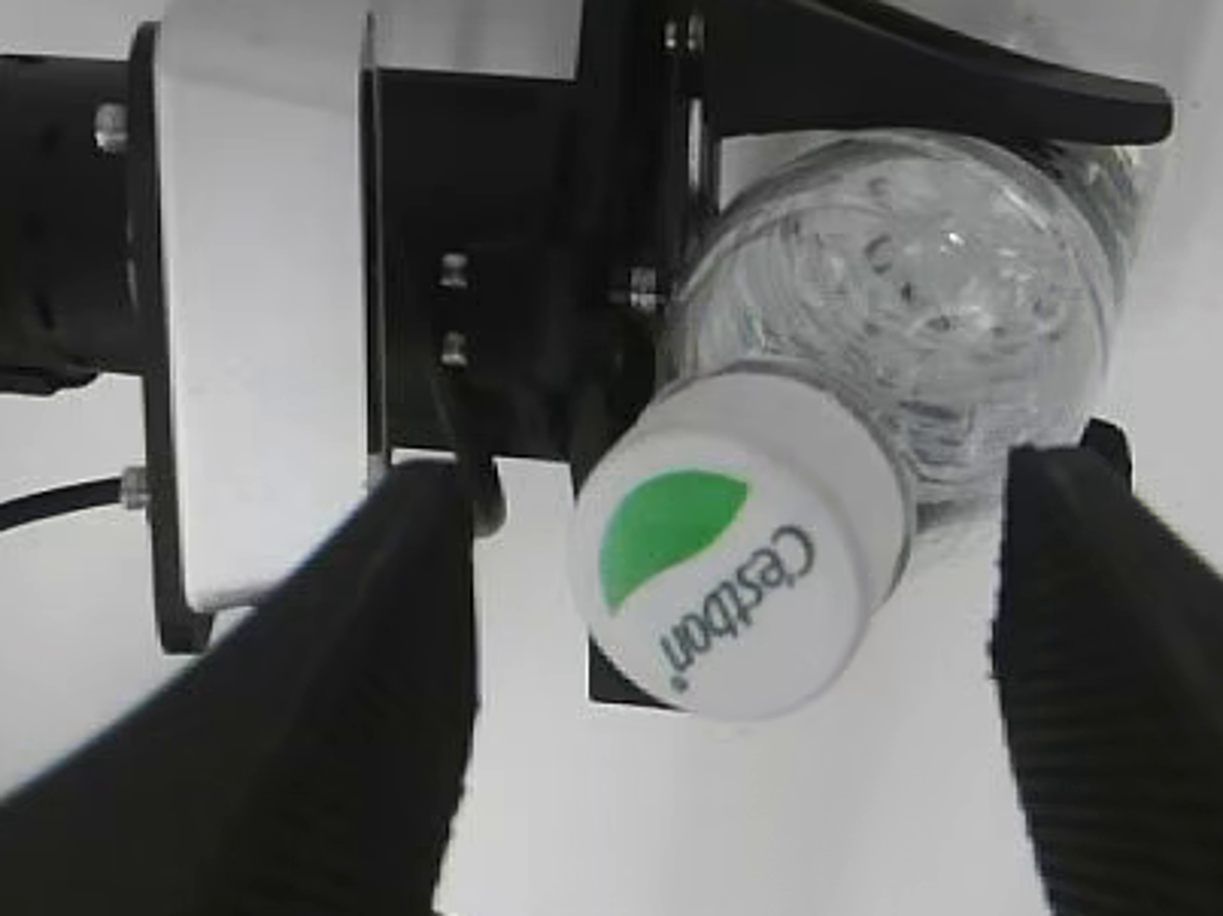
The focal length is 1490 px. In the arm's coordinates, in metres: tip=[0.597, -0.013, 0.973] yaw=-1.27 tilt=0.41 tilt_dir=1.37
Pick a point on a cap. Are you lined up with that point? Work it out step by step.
Cap: pixel (738, 541)
Where the gripper would land: (805, 483)
Error right in the image ≈ -0.006 m
Error up in the image ≈ -0.006 m
Image right, in the arm's axes = (cos(yaw), sin(yaw)) = (cos(-1.27), sin(-1.27)) = (0.296, -0.955)
Image up, in the arm's axes = (-sin(yaw), cos(yaw)) = (0.955, 0.296)
Move = error right · image right + error up · image up = -0.006 · (0.296, -0.955) + (-0.006) · (0.955, 0.296) = (-0.008, 0.004) m
New position = tip + move = (0.597, -0.013) + (-0.008, 0.004) = (0.589, -0.009) m
Length of the move = √((-0.008)² + 0.004²) = 0.009 m
Lined up (within 0.02 m)? 0.009 < 0.02, so yes
